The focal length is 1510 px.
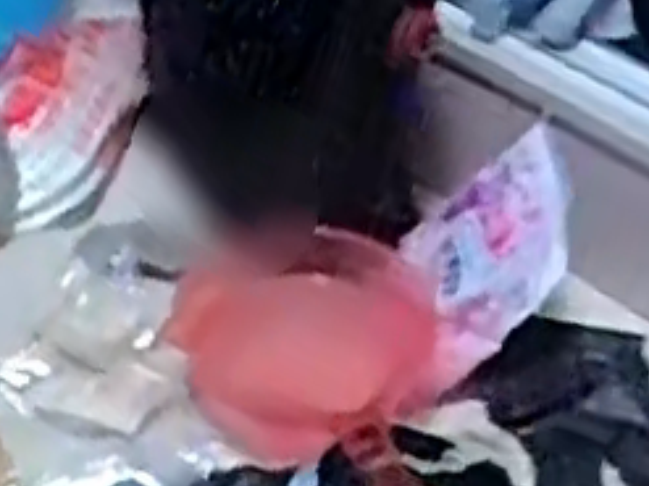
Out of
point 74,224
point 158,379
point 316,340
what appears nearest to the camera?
point 158,379

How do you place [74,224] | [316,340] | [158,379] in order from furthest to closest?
[74,224]
[316,340]
[158,379]

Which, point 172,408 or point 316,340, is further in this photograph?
point 316,340

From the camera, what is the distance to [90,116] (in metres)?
1.078

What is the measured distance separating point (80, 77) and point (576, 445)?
0.440m

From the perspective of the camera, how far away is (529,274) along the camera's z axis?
889mm

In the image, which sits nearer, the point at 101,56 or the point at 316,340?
the point at 316,340

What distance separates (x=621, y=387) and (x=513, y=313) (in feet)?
0.303

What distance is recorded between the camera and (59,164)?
1066 mm

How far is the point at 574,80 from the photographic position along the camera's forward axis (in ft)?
3.163

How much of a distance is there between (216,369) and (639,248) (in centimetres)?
28.1

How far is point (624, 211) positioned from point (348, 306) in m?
0.186

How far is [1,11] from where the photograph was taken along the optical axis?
110.7cm

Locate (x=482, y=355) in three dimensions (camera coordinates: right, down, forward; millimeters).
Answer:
(95, 68, 903)

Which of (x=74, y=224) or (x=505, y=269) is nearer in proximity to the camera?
(x=505, y=269)

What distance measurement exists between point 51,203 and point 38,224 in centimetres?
1.7

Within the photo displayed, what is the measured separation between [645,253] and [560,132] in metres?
0.094

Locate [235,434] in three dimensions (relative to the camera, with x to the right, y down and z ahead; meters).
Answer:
(-0.050, 0.108, 0.858)

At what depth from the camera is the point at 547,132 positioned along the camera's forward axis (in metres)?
0.943

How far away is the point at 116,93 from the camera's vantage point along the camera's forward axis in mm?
1084

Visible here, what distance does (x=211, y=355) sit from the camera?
3.165ft

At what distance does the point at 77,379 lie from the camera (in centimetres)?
88.7

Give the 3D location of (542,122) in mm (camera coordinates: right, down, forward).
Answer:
(138, -76, 943)
